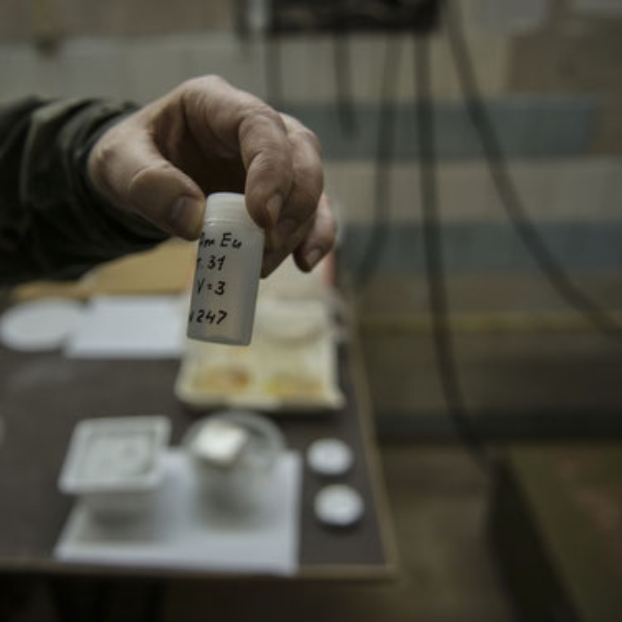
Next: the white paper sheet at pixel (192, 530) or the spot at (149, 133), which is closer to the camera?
The spot at (149, 133) sits closer.

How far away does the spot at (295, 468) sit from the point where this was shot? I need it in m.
Around 0.954 m.

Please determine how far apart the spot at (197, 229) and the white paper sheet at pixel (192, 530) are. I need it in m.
My estimate is 0.525 m.

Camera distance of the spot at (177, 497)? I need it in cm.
Close to 92.1 cm.

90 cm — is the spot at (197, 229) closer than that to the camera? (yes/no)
yes

